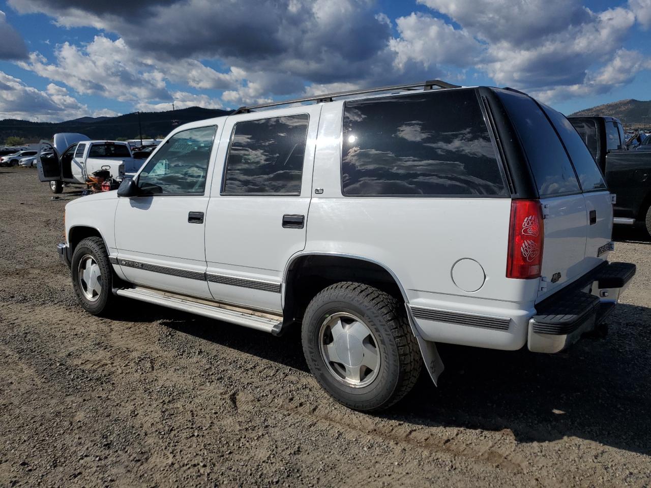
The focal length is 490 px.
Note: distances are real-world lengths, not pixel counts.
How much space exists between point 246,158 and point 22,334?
2.85m

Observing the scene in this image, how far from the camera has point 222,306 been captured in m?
4.04

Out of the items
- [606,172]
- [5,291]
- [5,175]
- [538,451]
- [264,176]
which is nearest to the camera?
[538,451]

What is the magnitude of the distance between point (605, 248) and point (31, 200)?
18.8m

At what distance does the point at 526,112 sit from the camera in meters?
3.05

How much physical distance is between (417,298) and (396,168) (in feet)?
2.60

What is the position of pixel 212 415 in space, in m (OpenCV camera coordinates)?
(-0.73, 1.11, 3.21)

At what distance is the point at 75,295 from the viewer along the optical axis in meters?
5.95

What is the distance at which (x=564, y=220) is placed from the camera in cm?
285

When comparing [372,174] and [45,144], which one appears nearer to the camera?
[372,174]

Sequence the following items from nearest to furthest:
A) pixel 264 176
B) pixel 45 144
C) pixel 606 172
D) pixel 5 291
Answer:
pixel 264 176, pixel 5 291, pixel 606 172, pixel 45 144

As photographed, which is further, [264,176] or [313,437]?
[264,176]

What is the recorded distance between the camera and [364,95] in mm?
3436

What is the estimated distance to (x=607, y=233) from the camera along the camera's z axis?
143 inches

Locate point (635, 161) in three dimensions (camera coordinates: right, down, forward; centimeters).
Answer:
(527, -141, 841)

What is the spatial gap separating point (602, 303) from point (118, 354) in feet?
12.3

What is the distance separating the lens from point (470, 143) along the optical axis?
109 inches

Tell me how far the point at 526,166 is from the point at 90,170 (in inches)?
705

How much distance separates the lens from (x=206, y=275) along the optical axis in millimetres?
3961

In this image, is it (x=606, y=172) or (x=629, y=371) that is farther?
(x=606, y=172)

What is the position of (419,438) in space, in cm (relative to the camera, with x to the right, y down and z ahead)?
(56, 116, 294)

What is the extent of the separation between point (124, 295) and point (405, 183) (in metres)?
3.08

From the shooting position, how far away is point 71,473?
265 cm
